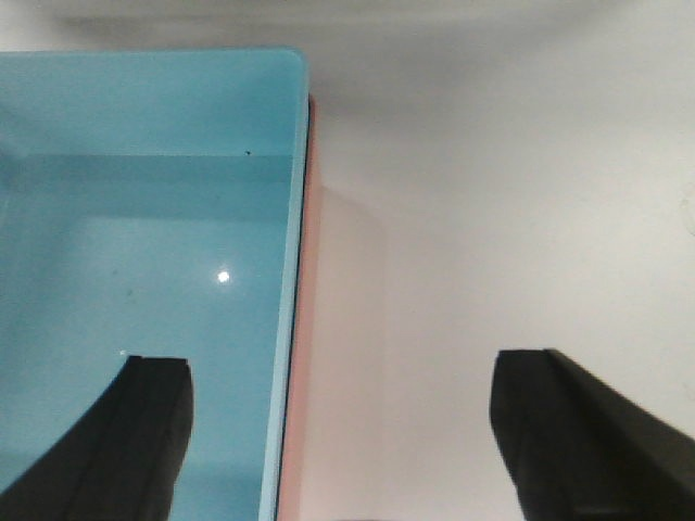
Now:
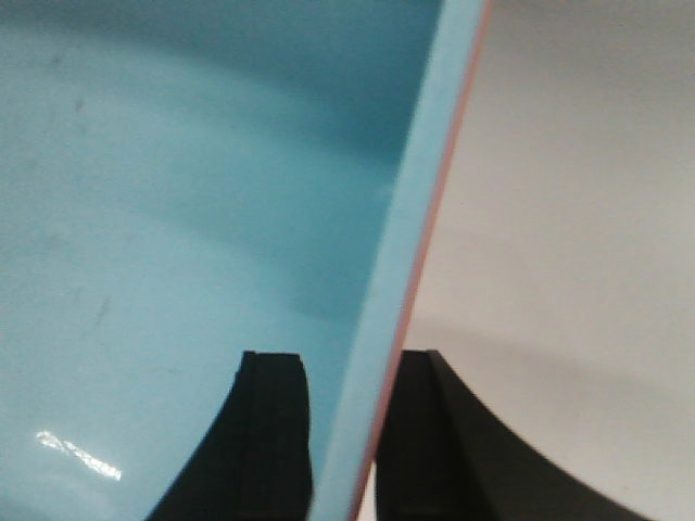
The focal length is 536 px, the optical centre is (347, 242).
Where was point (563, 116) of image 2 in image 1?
[367, 217]
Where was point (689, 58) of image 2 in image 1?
[461, 147]
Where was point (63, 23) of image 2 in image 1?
out of view
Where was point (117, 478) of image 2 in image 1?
out of view
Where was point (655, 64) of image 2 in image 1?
[435, 157]
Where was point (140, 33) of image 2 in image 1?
out of view
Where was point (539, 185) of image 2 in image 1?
[358, 284]
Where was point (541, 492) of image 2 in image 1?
on the gripper
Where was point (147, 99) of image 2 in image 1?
out of view
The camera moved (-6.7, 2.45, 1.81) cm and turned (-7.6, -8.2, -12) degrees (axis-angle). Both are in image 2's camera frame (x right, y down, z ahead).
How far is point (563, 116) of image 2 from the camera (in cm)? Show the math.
Same point in image 1: (367, 217)
Lens distortion: small
With the camera's turn undone = (367, 217) rotated by (7.6, 8.2, 12) degrees = (458, 157)
Shift in x = 458 - 563 = -105 px
Pixels from centre = 458 - 347 = 111 px
Depth = (focal length * move right - pixels from centre * move ahead) / shift = (536 * (-6.7) - 111 * 1.81) / (-105) = (-3591.2 - 200.91) / (-105) = -3792.11 / (-105) = 36.1 cm
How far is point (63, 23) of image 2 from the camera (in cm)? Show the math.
Same point in image 1: out of view, so can't triangulate
Depth by eye ≈ 19.5 cm
